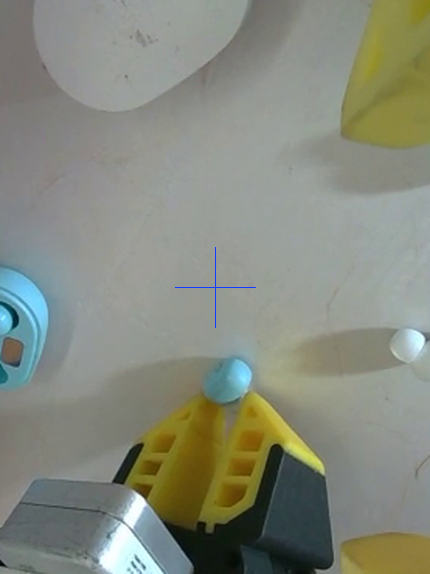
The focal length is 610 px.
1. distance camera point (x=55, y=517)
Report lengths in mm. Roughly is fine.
around 152mm
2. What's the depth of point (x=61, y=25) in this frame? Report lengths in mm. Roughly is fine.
around 159mm
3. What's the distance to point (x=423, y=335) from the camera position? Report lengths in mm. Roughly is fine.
around 229mm
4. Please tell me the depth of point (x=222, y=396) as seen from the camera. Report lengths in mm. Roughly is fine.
around 242mm
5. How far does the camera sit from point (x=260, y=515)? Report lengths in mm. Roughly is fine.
around 194mm
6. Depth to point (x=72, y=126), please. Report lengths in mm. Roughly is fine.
around 201mm
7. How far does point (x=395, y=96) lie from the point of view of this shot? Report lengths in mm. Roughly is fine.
around 82mm
